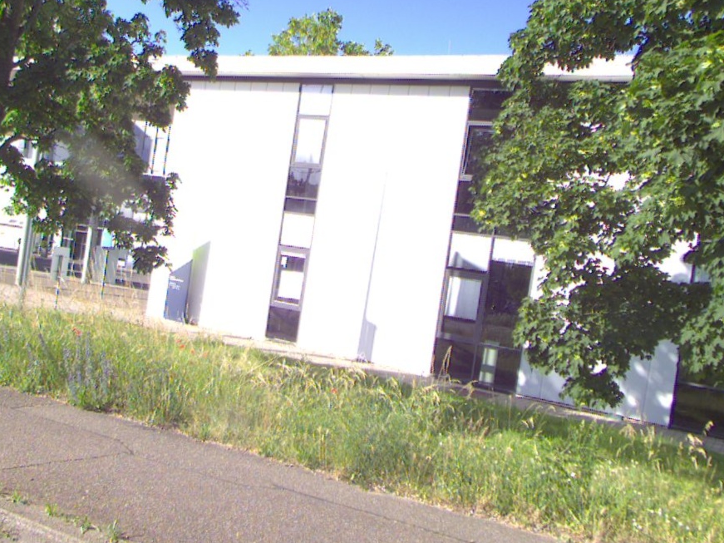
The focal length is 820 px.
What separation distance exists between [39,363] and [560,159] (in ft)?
19.8

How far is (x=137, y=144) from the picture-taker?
16.3m

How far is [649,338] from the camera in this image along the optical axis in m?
9.22

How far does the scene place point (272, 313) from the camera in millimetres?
24937

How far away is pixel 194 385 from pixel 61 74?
6.98 metres

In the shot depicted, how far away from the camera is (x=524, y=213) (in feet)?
30.0

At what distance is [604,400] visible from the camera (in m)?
9.12

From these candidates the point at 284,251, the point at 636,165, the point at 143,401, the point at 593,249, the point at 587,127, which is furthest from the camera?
the point at 284,251

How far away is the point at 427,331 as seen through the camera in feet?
73.8

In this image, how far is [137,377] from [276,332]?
20281 millimetres

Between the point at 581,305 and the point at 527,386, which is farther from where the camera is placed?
the point at 527,386

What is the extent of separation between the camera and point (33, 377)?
26.6ft

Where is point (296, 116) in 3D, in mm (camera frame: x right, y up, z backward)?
(-2031, 4499, -24804)

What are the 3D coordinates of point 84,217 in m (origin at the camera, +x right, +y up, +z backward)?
(-4.95, 0.92, -14.23)

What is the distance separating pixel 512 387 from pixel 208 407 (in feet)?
53.5

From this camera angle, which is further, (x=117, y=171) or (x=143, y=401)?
(x=117, y=171)

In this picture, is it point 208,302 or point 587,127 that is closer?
point 587,127

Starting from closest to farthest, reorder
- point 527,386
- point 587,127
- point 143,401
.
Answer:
point 143,401 → point 587,127 → point 527,386

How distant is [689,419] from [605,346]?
1187 cm

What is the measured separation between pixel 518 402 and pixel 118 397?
44.9 feet

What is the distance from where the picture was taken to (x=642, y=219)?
27.8ft

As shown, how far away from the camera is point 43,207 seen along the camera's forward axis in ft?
50.7

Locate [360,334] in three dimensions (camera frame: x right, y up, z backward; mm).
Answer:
(-98, -1733, -23399)
